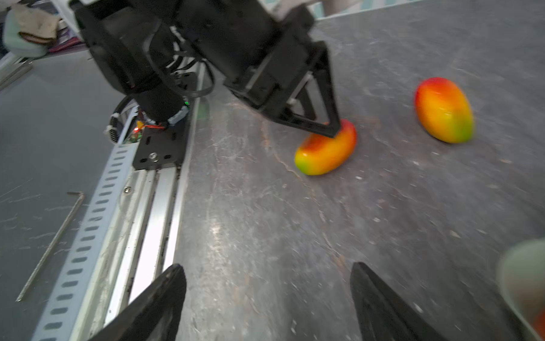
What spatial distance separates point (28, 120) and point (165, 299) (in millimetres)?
538

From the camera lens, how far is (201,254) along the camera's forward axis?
21.5cm

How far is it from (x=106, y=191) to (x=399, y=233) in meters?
0.356

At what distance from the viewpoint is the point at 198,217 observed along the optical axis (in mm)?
237

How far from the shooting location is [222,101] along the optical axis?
33.9 cm

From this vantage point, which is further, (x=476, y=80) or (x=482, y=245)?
(x=476, y=80)

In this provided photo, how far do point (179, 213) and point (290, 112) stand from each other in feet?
0.581

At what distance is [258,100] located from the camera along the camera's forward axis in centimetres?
13.3

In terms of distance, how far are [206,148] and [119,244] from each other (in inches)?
5.80

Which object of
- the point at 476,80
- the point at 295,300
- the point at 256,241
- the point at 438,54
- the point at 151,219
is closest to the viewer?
the point at 295,300

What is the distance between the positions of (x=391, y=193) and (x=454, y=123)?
98 millimetres

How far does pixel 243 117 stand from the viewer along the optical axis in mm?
314

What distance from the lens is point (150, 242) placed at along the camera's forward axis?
0.229 meters

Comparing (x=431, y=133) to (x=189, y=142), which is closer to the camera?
(x=431, y=133)

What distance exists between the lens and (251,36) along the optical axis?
13.8 cm

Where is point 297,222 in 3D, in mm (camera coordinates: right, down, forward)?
(26, 52, 221)

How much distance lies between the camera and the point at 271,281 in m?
0.195

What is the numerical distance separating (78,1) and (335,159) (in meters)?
0.302

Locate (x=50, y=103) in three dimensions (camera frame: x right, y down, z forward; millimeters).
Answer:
(-452, -128, 394)

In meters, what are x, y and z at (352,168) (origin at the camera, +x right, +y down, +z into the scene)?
(0.095, -0.003, 0.247)

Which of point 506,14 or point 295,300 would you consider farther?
point 506,14

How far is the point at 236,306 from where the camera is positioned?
0.188m

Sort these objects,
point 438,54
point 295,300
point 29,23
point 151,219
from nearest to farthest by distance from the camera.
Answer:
point 295,300 → point 151,219 → point 438,54 → point 29,23
